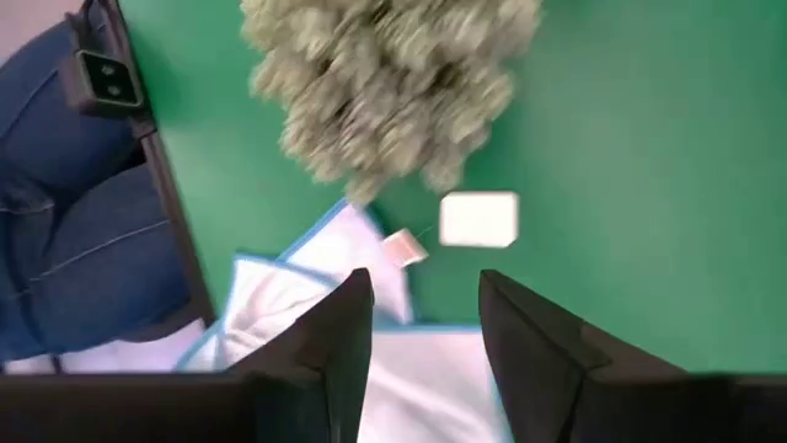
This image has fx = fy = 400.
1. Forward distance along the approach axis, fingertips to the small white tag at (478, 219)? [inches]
Roughly 7.0 in.
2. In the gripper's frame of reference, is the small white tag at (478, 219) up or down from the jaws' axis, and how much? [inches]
The up/down offset of the small white tag at (478, 219) from the tool axis, in the tool frame, is 1.8 in down.
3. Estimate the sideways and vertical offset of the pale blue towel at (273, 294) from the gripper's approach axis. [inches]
The sideways and vertical offset from the gripper's axis to the pale blue towel at (273, 294) is 4.4 in left and 4.9 in down.
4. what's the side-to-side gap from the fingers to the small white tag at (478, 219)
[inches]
Roughly 2.1 in right for the small white tag at (478, 219).
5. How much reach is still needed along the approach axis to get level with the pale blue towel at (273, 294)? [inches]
Still 8.0 in.
